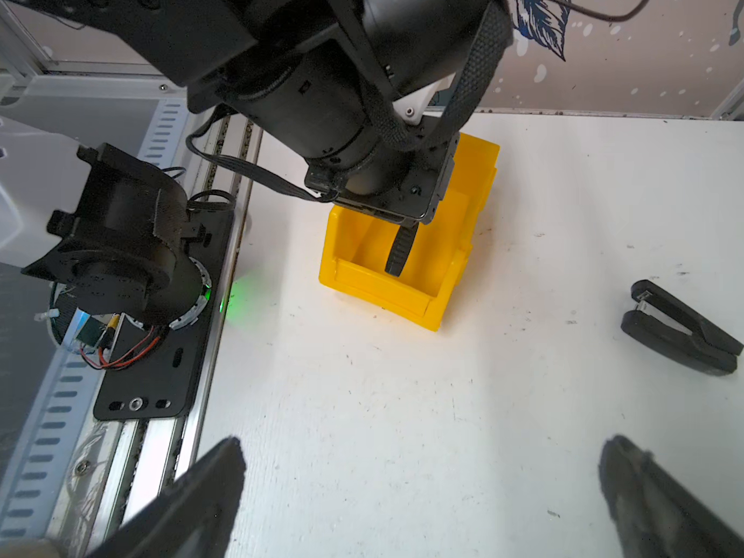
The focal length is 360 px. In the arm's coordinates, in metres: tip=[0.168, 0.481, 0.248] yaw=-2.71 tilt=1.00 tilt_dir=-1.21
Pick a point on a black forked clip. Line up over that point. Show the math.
Black forked clip: pixel (681, 335)
Spot straight below the gripper: (387, 466)
Offset right in the image ≈ 0.273 m
Offset up in the image ≈ 0.101 m
Image right, in the arm's axes = (cos(yaw), sin(yaw)) = (cos(-2.71), sin(-2.71)) = (-0.908, -0.418)
Image up, in the arm's axes = (-sin(yaw), cos(yaw)) = (0.418, -0.908)
Move = offset right × image right + offset up × image up = 0.273 × (-0.908, -0.418) + 0.101 × (0.418, -0.908) = (-0.206, -0.206) m
New position = tip + move = (0.168, 0.481) + (-0.206, -0.206) = (-0.038, 0.275) m
Distance to move = √((-0.206)² + (-0.206)²) = 0.291 m
Lined up to begin with (within 0.02 m)? 0.291 ≥ 0.02, so no
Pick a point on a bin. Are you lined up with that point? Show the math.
Bin: pixel (385, 293)
Spot straight below the gripper: (387, 466)
Offset right in the image ≈ -0.009 m
Offset up in the image ≈ 0.129 m
Image right, in the arm's axes = (cos(yaw), sin(yaw)) = (cos(-2.71), sin(-2.71)) = (-0.908, -0.418)
Image up, in the arm's axes = (-sin(yaw), cos(yaw)) = (0.418, -0.908)
Move = offset right × image right + offset up × image up = -0.009 × (-0.908, -0.418) + 0.129 × (0.418, -0.908) = (0.062, -0.113) m
New position = tip + move = (0.168, 0.481) + (0.062, -0.113) = (0.230, 0.368) m
Distance to move = √(0.062² + (-0.113)²) = 0.129 m
Lined up (within 0.02 m)? 0.129 ≥ 0.02, so no
